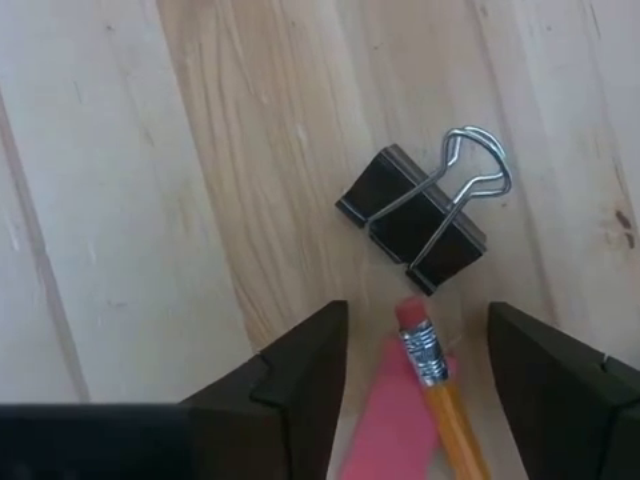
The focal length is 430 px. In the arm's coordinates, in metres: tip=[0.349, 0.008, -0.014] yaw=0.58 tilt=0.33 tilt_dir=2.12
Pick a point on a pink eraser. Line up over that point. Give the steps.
Pink eraser: at (379, 414)
Spot straight below the gripper: (419, 315)
Offset right in the picture ≈ -0.010 m
Offset up in the picture ≈ -0.024 m
Picture right, in the arm's axes = (cos(yaw), sin(yaw)) = (cos(0.58), sin(0.58)) = (0.836, 0.548)
Picture up, in the arm's axes = (-sin(yaw), cos(yaw)) = (-0.548, 0.836)
Move = offset right · picture right + offset up · picture up = -0.010 · (0.836, 0.548) + (-0.024) · (-0.548, 0.836) = (0.005, -0.026) m
New position = tip + move = (0.349, 0.008) + (0.005, -0.026) = (0.354, -0.018) m
Distance to move = √(0.005² + (-0.026)²) = 0.026 m
Lined up to begin with (within 0.02 m)? 0.026 ≥ 0.02, so no
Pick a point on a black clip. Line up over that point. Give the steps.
Black clip: at (416, 220)
Spot straight below the gripper: (419, 315)
Offset right in the picture ≈ -0.001 m
Offset up in the picture ≈ 0.024 m
Picture right, in the arm's axes = (cos(yaw), sin(yaw)) = (cos(0.58), sin(0.58)) = (0.836, 0.548)
Picture up, in the arm's axes = (-sin(yaw), cos(yaw)) = (-0.548, 0.836)
Move = offset right · picture right + offset up · picture up = -0.001 · (0.836, 0.548) + 0.024 · (-0.548, 0.836) = (-0.014, 0.020) m
New position = tip + move = (0.349, 0.008) + (-0.014, 0.020) = (0.335, 0.028) m
Distance to move = √((-0.014)² + 0.020²) = 0.024 m
Lined up to begin with (within 0.02 m)? 0.024 ≥ 0.02, so no
